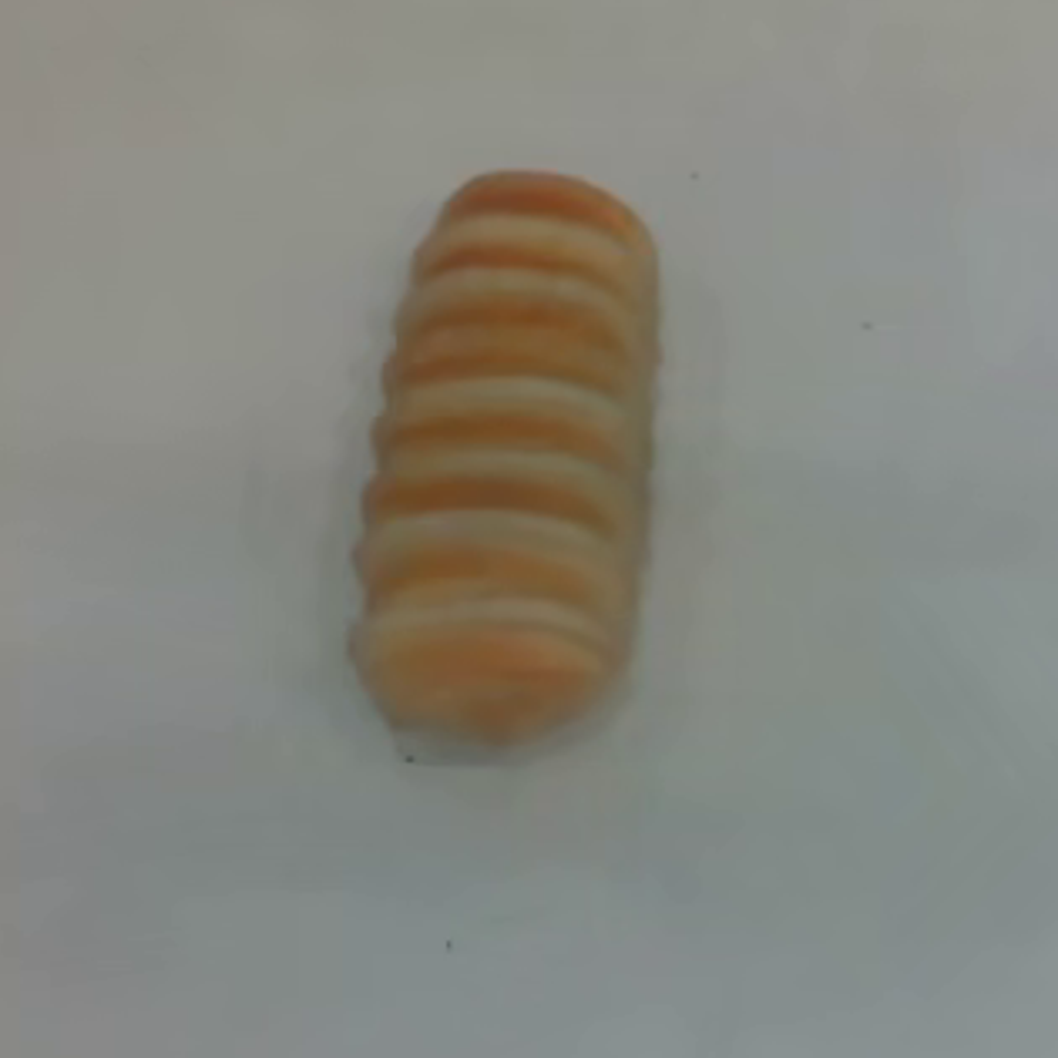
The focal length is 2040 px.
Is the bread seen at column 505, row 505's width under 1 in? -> no
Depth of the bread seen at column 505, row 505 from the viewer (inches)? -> 17.5 in
